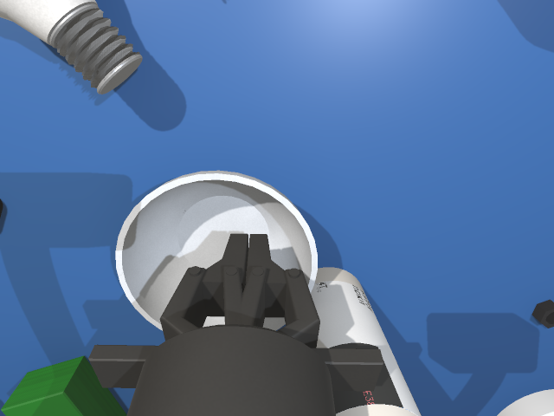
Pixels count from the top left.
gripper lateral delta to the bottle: Right: 5.4 centimetres.
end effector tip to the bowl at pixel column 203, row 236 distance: 4.3 centimetres.
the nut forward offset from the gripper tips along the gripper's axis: 2.3 centimetres.
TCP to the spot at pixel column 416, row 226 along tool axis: 3.9 centimetres.
